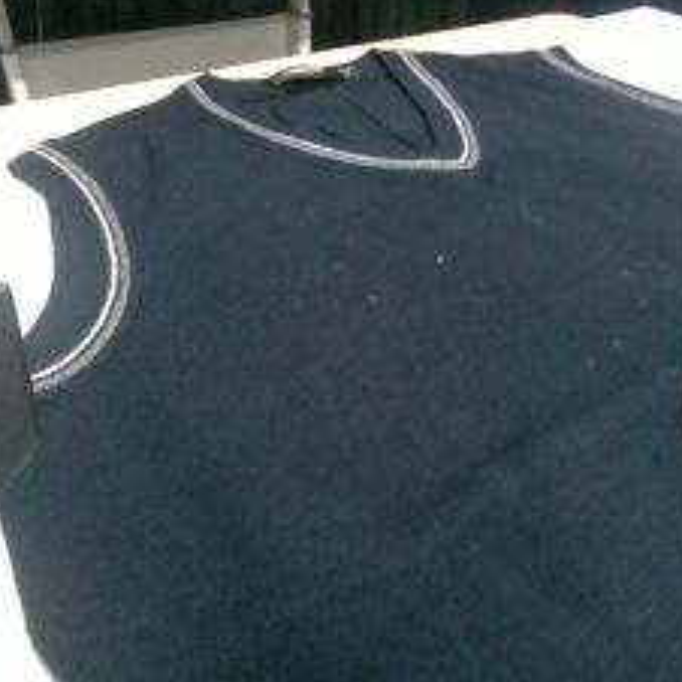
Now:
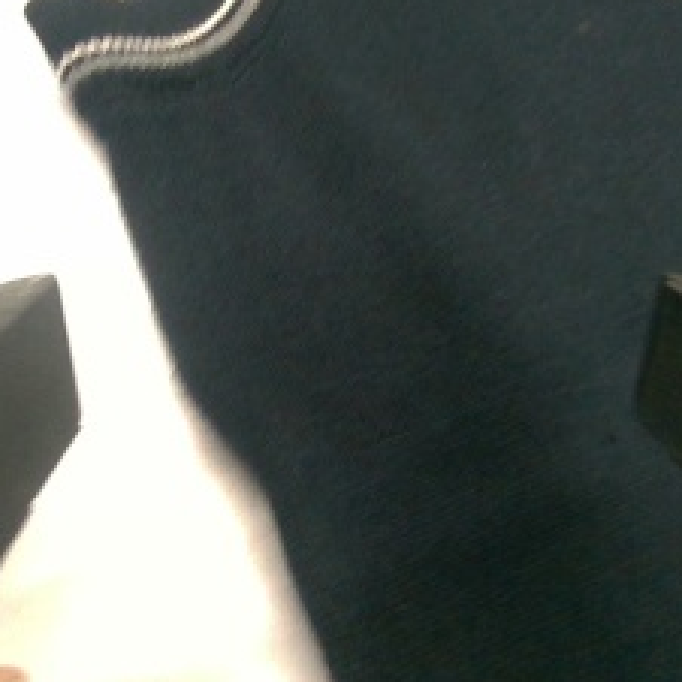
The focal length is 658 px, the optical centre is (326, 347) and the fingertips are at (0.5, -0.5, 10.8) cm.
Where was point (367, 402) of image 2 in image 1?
[175, 626]
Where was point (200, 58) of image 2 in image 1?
[61, 381]
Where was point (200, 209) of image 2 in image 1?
[54, 496]
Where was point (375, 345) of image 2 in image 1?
[185, 578]
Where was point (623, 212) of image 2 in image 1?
[397, 436]
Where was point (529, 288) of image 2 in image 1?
[310, 512]
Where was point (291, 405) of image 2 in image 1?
[115, 643]
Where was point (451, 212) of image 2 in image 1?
[250, 461]
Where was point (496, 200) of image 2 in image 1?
[291, 445]
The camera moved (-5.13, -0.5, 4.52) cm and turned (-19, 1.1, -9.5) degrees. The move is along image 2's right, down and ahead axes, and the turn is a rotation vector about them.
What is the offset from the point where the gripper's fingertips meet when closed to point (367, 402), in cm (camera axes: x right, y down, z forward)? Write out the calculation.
In image 1: (175, 626)
Lens distortion: small
With the camera's turn undone = (175, 626) rotated by (19, -1.1, 9.5) degrees = (149, 367)
Shift in x = 149 - 367 = -218 px
Pixels from centre = 149 - 326 = -177 px
Depth = (focal length * move right - pixels from centre * move ahead) / shift = (658 * (-5.13) - (-177) * 4.52) / (-218) = (-3375.54 - (-800.04)) / (-218) = -2575.5 / (-218) = 11.8 cm
Right of the camera = (x - centre x) * depth / focal length = (367 - 326) * 11.8 / 658 = 0.7 cm
Down from the camera = (y - centre y) * depth / focal length = (402 - 347) * 11.8 / 658 = 1.0 cm
From the fingertips = (right, down, depth) - fingertips = (0.7, 1.0, 11.8) - (0.5, -0.5, 10.8) = (0.2, 1.5, 1.0) cm
Would the fingertips close on that exact spot? maybe
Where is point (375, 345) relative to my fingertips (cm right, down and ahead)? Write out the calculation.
In image 1: (185, 578)
Lens distortion: small
With the camera's turn undone = (185, 578) rotated by (19, -1.1, 9.5) degrees = (162, 327)
Shift in x = 162 - 375 = -213 px
Pixels from centre = 162 - 326 = -164 px
Depth = (focal length * move right - pixels from centre * move ahead) / shift = (658 * (-5.13) - (-164) * 4.52) / (-213) = (-3375.54 - (-741.28)) / (-213) = -2634.26 / (-213) = 12.4 cm
Right of the camera = (x - centre x) * depth / focal length = (375 - 326) * 12.4 / 658 = 0.9 cm
Down from the camera = (y - centre y) * depth / focal length = (345 - 347) * 12.4 / 658 = 0.0 cm
From the fingertips = (right, down, depth) - fingertips = (0.9, 0.0, 12.4) - (0.5, -0.5, 10.8) = (0.4, 0.5, 1.6) cm
Would the fingertips close on that exact spot? maybe
